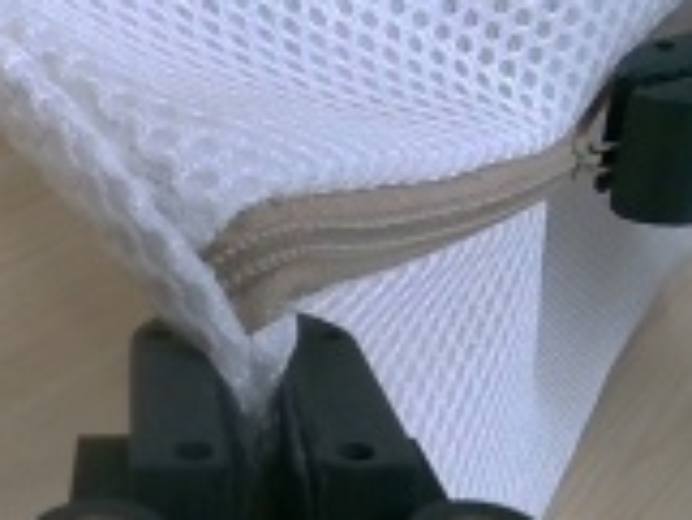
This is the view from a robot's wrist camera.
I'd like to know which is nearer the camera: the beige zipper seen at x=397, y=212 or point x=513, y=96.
the beige zipper seen at x=397, y=212

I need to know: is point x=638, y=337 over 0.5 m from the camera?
no

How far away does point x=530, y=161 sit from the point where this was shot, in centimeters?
~17.9 cm

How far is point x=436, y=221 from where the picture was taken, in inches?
~6.0 in

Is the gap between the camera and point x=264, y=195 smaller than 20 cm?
yes

